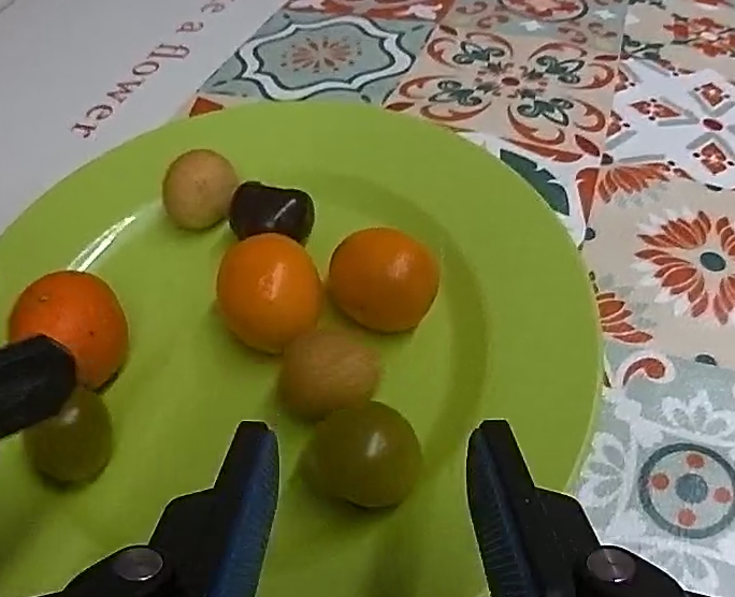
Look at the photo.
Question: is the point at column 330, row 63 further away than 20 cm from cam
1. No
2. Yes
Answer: 2

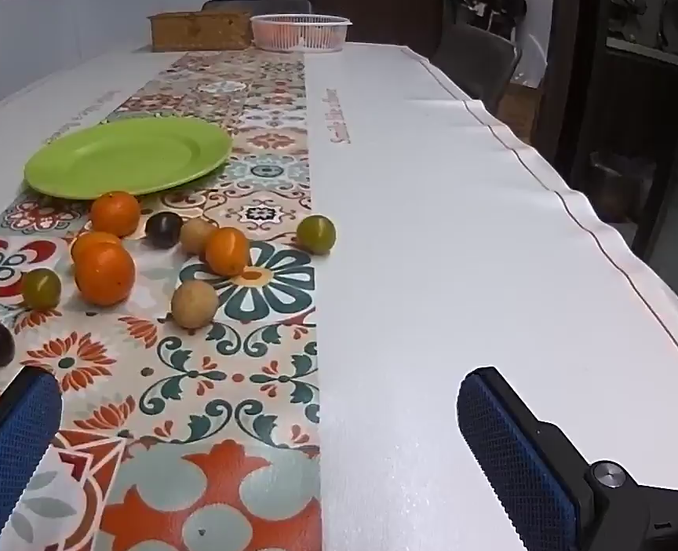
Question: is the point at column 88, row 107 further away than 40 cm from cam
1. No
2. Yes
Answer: 2

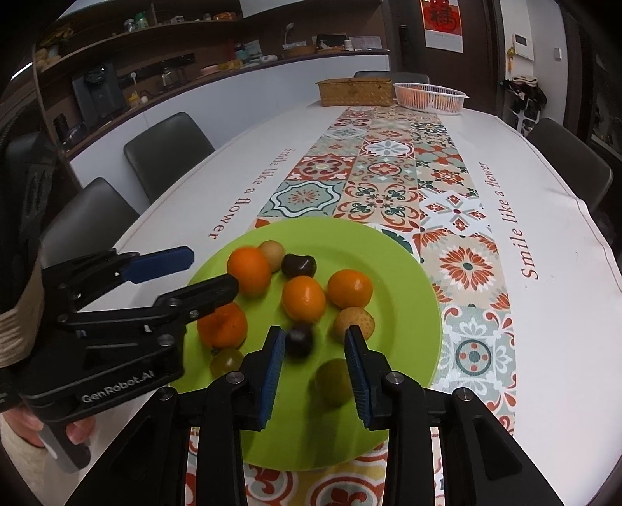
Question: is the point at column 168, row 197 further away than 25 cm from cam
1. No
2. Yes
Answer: 2

